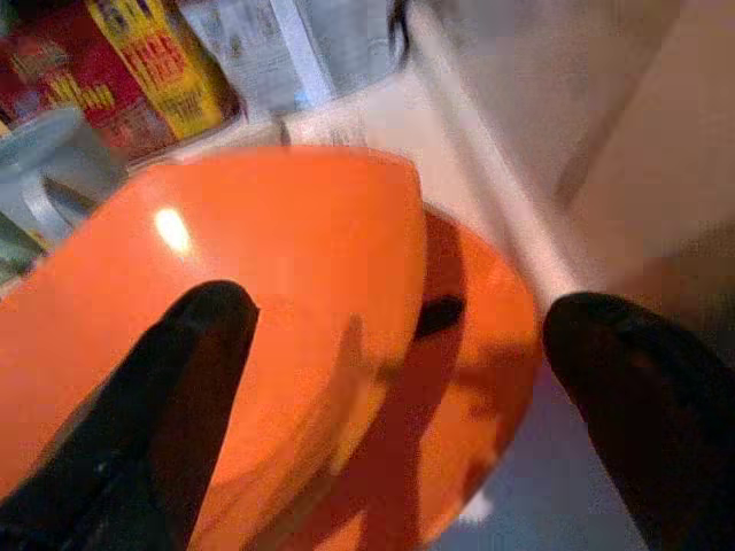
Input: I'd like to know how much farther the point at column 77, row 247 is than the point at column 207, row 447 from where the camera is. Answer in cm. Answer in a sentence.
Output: Depth difference is 12.6cm.
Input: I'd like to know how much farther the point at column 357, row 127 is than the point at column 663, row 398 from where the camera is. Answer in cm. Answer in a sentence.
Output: Depth difference is 24.8cm.
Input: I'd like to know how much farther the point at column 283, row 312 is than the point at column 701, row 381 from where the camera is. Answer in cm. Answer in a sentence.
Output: Depth difference is 14.1cm.
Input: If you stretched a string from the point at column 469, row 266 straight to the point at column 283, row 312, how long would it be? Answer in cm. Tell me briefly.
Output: Around 8.2cm, point to point.
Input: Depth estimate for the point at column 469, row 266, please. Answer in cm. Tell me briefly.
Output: Somewhere near 17.6cm.
